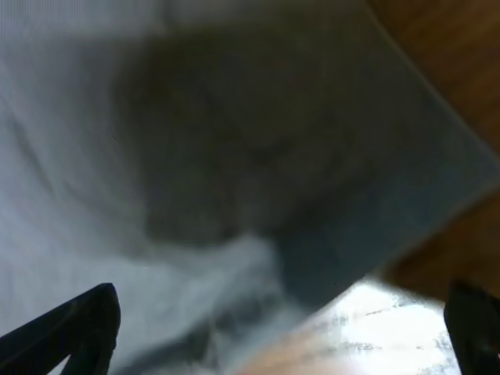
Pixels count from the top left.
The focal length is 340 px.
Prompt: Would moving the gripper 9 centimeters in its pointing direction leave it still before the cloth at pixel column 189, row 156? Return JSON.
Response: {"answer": false}

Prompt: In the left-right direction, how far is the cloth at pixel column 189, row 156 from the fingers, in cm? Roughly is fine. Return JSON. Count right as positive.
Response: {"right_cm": -3}

